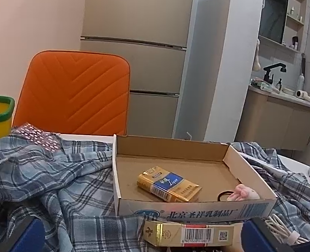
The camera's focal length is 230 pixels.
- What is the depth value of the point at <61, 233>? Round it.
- 8 in.
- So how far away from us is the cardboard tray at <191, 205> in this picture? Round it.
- 11 in.
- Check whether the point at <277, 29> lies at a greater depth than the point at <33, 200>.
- Yep.
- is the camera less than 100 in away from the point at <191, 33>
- Yep.
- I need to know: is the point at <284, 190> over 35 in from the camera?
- Nope.
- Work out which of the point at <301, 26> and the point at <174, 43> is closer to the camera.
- The point at <174, 43>.
